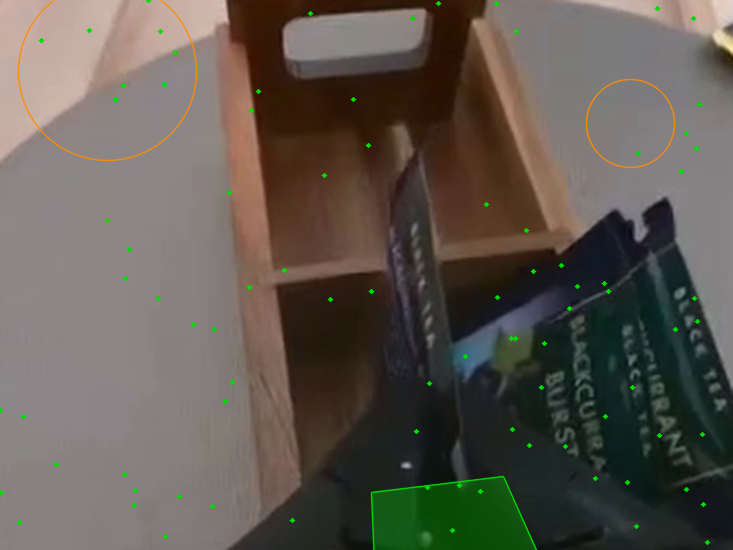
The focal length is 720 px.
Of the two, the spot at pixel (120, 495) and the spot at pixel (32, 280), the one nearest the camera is the spot at pixel (120, 495).
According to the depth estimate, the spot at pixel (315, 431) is 177 mm from the camera.
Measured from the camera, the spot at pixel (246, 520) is 173 mm away.
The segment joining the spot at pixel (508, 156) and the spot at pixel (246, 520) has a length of 111 mm.
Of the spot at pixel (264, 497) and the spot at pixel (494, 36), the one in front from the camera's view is the spot at pixel (264, 497).
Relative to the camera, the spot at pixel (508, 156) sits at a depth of 182 mm.
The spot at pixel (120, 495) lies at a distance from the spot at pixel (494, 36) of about 154 mm.
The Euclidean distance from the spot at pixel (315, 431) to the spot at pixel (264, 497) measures 46 mm.
